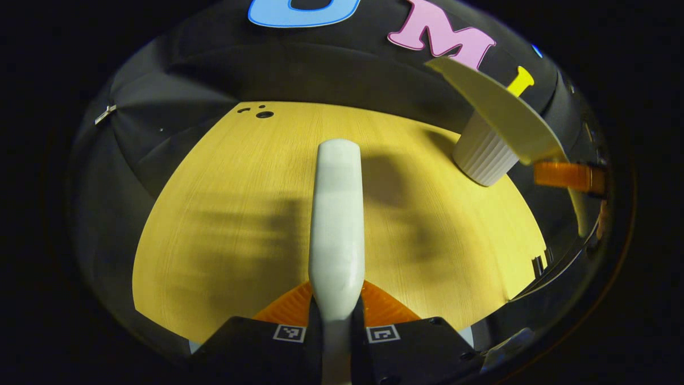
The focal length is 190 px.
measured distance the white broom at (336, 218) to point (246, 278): 16.7 centimeters
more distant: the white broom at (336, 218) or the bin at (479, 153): the bin
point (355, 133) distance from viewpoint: 45.7 centimeters
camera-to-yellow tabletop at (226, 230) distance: 21.9 centimeters
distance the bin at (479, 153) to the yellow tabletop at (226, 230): 57.9 centimeters
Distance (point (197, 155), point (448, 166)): 63.3 centimeters
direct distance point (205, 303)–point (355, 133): 50.9 centimeters
